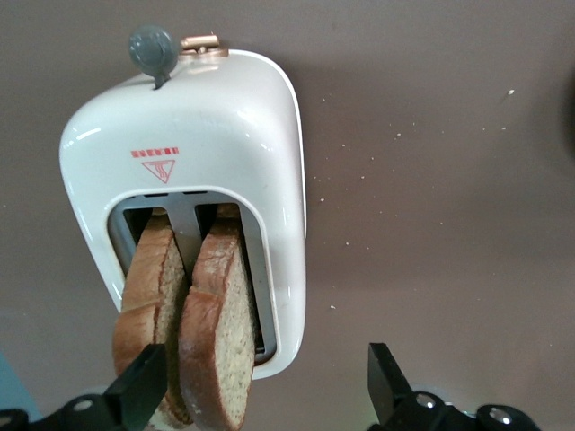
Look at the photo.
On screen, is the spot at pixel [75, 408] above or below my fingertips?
In the image, the spot at pixel [75, 408] is below the fingertips.
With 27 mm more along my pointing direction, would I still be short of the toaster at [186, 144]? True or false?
False
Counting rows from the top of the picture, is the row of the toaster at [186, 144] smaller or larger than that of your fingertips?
The row number is smaller for the toaster at [186, 144].
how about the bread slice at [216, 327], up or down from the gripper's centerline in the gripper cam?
Up, in the image.
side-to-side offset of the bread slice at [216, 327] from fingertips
Roughly 24 mm to the left for the bread slice at [216, 327].
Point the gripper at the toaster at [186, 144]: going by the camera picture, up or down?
Up, in its own frame.
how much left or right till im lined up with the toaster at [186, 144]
About 41 mm to the left.
